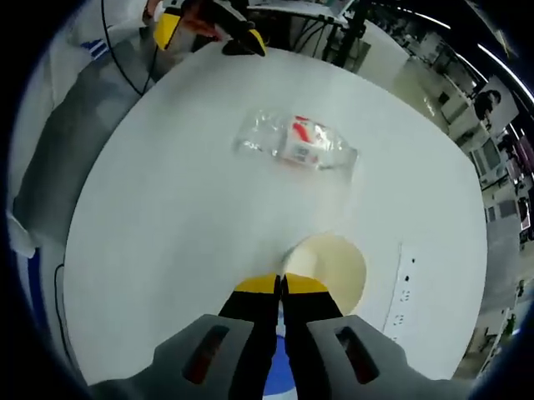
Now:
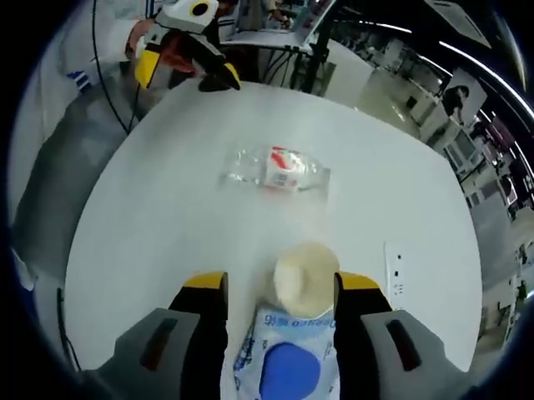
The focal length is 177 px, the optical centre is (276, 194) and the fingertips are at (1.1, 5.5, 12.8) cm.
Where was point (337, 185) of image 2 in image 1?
[363, 168]
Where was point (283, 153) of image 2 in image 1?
[306, 124]
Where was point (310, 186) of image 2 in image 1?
[334, 165]
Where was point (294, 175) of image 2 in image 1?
[317, 150]
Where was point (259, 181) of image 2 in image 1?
[276, 152]
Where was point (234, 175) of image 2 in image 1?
[249, 143]
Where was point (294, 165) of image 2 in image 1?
[318, 139]
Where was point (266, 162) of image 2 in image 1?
[287, 132]
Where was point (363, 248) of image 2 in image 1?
[379, 245]
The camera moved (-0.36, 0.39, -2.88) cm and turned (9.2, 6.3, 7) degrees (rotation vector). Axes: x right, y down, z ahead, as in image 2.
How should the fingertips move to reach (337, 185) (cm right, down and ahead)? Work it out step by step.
In image 1: (363, 168)
Lens distortion: small
Without the rotation = (363, 168) rotated by (-9.2, -6.3, -7) degrees = (337, 188)
Disparity in y = 188 − 185 = 3 px, too small to triangulate
Estimated depth ≈ 31.3 cm
Right of the camera ≈ 11.3 cm
Down from the camera ≈ -1.7 cm
Offset = (right, down, depth) − fingertips = (11.3, -1.7, 31.3) − (1.1, 5.5, 12.8) = (10.2, -7.2, 18.5) cm
Between the fingers? no
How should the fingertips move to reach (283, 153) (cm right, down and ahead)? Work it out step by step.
In image 1: (306, 124)
Lens distortion: small
Without the rotation = (306, 124) rotated by (-9.2, -6.3, -7) degrees = (279, 154)
Disparity in x = 279 − 283 = -4 px, too small to triangulate
Estimated depth ≈ 25.0 cm
Right of the camera = (x − centre x) × depth / focal length = (283 − 276) × 25.0 / 177 = 1.0 cm
Down from the camera = (y − centre y) × depth / focal length = (153 − 194) × 25.0 / 177 = -5.8 cm
Offset = (right, down, depth) − fingertips = (1.0, -5.8, 25.0) − (1.1, 5.5, 12.8) = (-0.1, -11.3, 12.2) cm
Between the fingers? no
